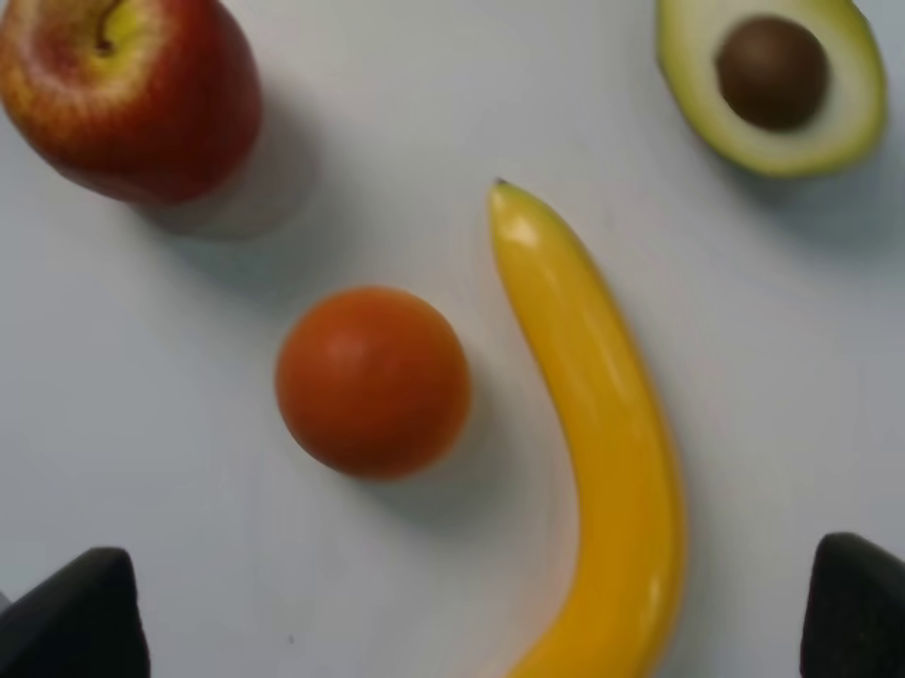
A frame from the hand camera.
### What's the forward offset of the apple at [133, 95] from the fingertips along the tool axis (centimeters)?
16.6 cm

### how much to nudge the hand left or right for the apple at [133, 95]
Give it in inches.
left by 3.8 in

